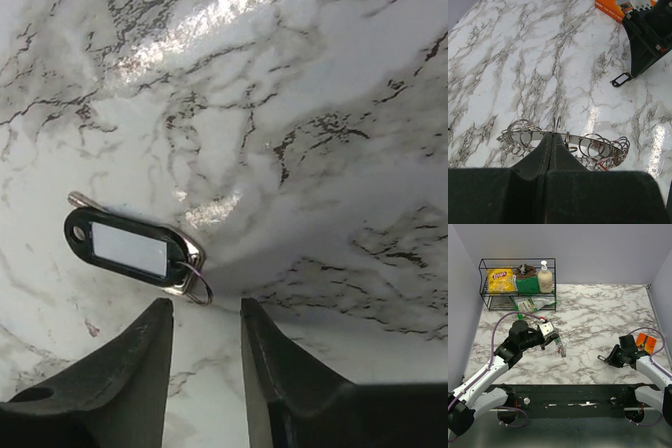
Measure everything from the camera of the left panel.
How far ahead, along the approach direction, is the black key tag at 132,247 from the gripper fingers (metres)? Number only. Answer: 0.018
